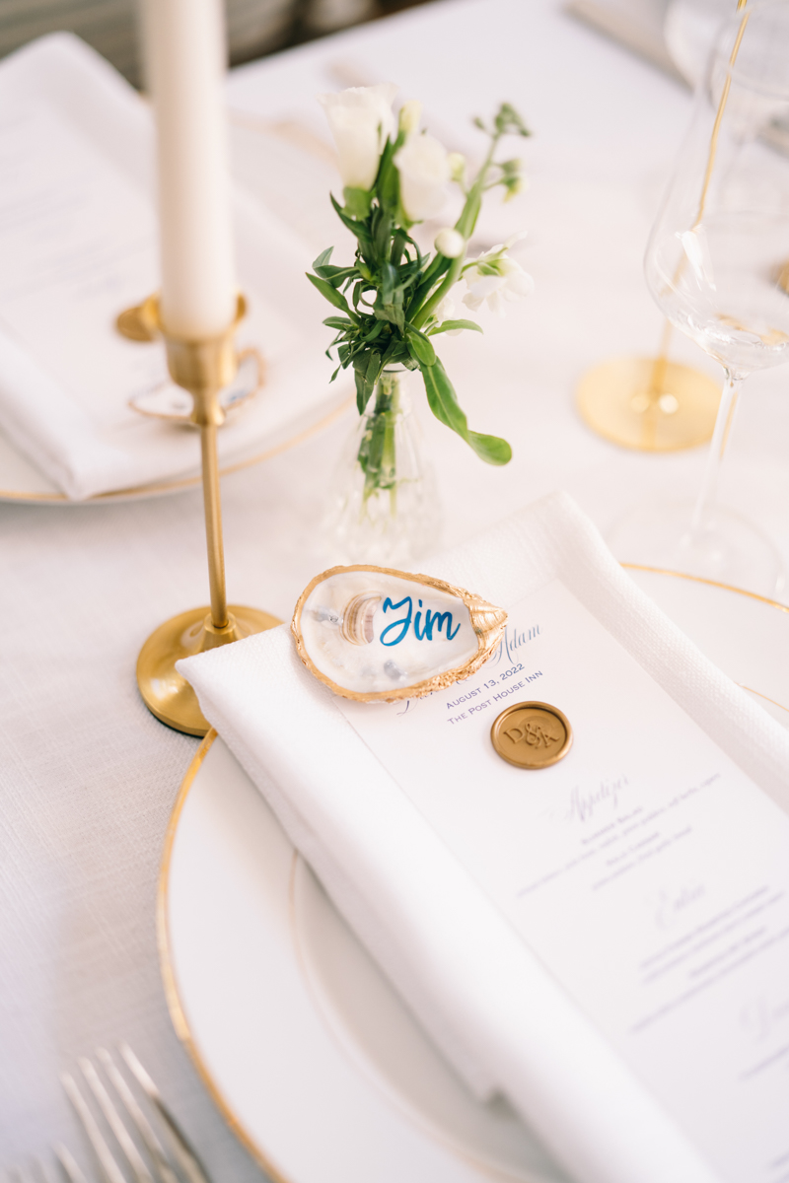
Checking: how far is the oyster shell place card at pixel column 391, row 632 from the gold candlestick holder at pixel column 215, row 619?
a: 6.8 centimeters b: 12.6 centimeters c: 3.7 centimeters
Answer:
a
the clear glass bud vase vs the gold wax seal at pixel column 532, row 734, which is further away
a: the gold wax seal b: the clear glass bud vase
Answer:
b
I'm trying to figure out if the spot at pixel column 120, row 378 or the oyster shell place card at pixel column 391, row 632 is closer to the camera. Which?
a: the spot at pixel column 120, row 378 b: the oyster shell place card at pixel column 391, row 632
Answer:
b
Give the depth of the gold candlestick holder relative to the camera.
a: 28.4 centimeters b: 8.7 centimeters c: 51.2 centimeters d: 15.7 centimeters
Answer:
c
